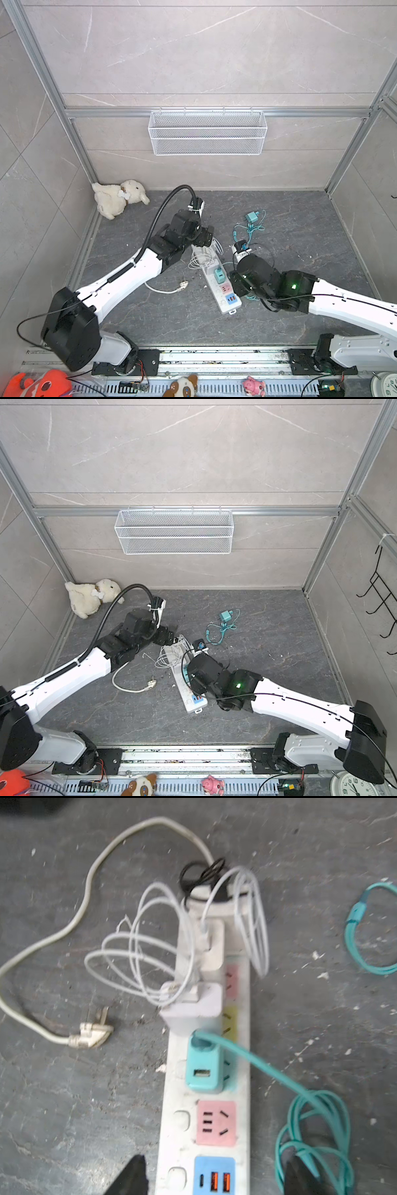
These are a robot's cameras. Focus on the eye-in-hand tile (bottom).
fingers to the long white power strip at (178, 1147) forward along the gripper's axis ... 92 mm
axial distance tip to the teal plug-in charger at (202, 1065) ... 99 mm
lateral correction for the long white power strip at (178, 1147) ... left
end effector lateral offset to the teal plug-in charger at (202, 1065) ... left 8 mm
